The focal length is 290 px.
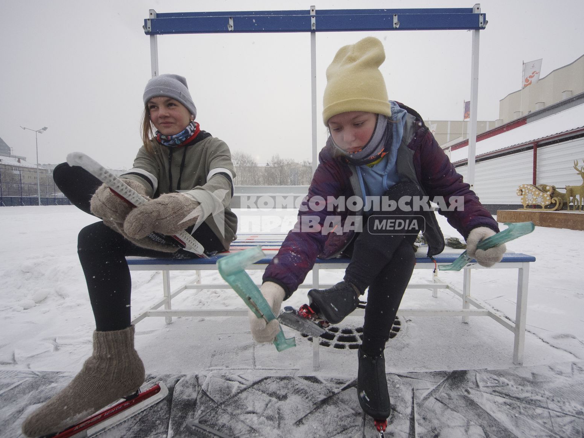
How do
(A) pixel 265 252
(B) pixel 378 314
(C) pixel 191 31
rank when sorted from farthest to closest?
(C) pixel 191 31, (A) pixel 265 252, (B) pixel 378 314

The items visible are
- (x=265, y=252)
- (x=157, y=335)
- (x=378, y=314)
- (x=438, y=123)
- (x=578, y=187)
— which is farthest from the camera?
(x=438, y=123)

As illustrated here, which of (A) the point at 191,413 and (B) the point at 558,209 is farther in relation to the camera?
(B) the point at 558,209

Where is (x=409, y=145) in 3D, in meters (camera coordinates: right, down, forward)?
(0.55, -0.34, 1.28)

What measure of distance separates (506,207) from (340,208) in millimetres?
11316

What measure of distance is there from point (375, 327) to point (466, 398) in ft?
1.85

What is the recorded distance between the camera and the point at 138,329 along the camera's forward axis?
210 centimetres

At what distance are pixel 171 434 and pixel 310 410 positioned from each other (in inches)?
20.8

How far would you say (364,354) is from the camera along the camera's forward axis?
1162 mm

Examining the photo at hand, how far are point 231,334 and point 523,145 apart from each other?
1086 centimetres

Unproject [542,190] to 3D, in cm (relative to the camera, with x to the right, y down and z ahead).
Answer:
(624, -72, 653)

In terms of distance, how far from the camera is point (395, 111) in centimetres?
132

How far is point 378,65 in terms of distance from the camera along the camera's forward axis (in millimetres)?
1277

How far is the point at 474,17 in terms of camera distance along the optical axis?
224cm

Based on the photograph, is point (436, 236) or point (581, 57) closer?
point (436, 236)

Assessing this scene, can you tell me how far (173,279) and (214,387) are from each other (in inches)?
78.1

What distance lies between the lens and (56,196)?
33106 millimetres

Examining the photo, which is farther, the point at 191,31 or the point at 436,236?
the point at 191,31

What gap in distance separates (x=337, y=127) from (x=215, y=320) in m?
1.68

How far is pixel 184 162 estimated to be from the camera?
165 cm

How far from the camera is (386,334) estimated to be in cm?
111

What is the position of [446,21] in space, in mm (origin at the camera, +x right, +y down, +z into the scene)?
(1322, -1692, 2298)

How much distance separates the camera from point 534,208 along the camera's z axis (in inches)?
289
